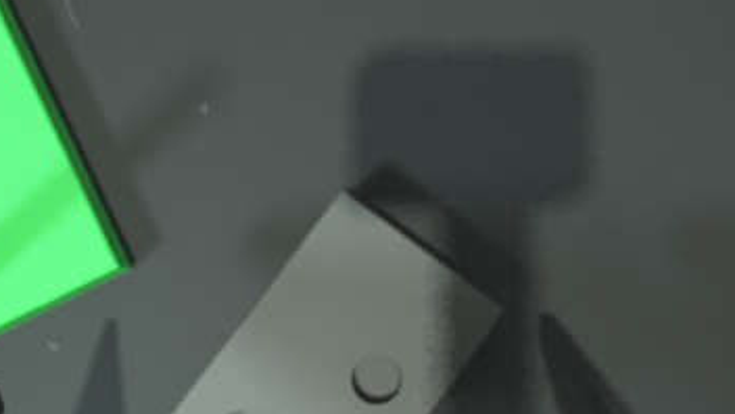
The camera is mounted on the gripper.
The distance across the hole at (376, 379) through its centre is 9 mm.
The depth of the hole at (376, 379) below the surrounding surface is 5 mm.
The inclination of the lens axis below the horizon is 82 degrees.
